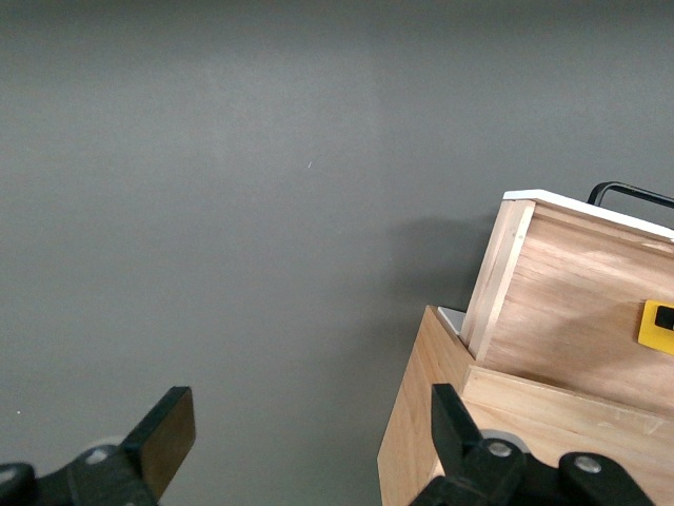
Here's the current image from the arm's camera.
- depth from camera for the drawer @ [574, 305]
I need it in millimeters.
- 458 millimeters
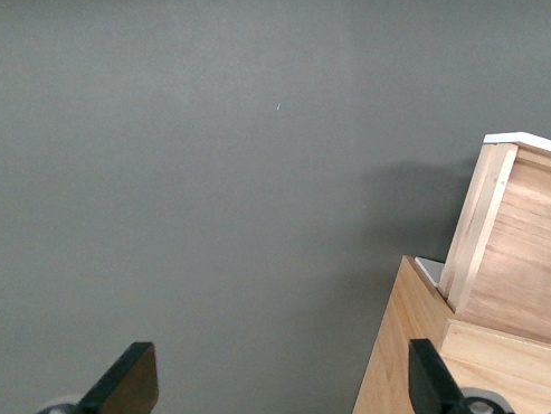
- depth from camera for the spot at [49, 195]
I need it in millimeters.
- 600 millimeters
